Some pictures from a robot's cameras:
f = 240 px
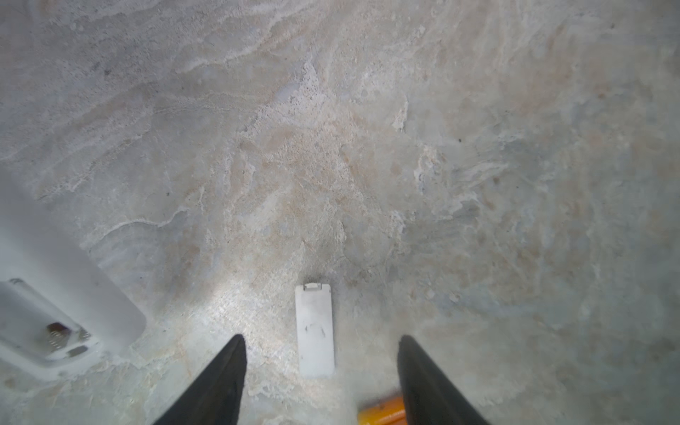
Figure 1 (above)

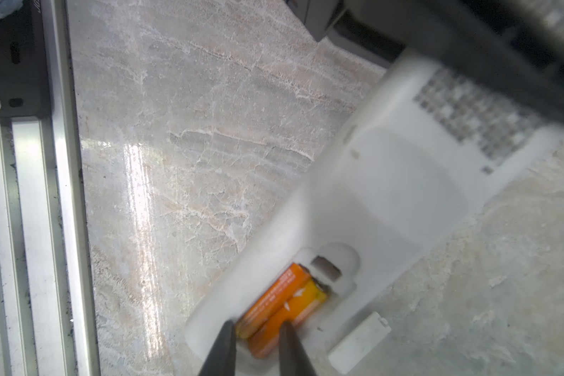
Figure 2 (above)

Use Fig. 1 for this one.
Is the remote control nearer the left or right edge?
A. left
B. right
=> A. left
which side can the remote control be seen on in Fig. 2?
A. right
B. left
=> A. right
